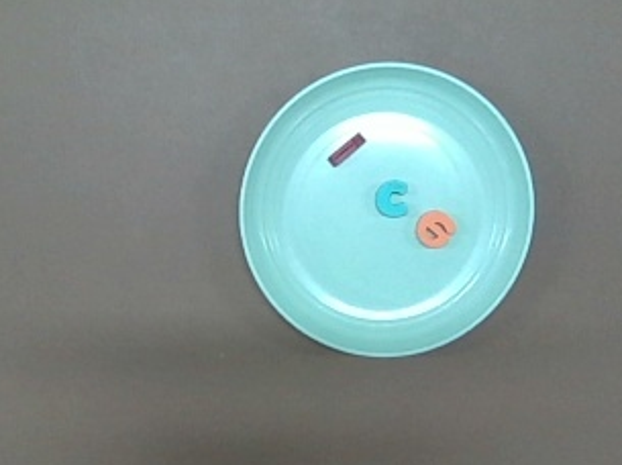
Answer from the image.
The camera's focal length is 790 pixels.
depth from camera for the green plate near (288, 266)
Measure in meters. Approximately 0.553 meters.
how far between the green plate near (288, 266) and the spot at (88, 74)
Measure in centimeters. Approximately 18.9 centimeters.
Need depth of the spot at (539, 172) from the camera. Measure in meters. Approximately 0.560 meters.
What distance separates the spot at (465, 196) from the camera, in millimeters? Approximately 552 millimeters.
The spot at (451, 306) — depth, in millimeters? Approximately 554 millimeters.
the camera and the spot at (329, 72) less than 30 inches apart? Yes.
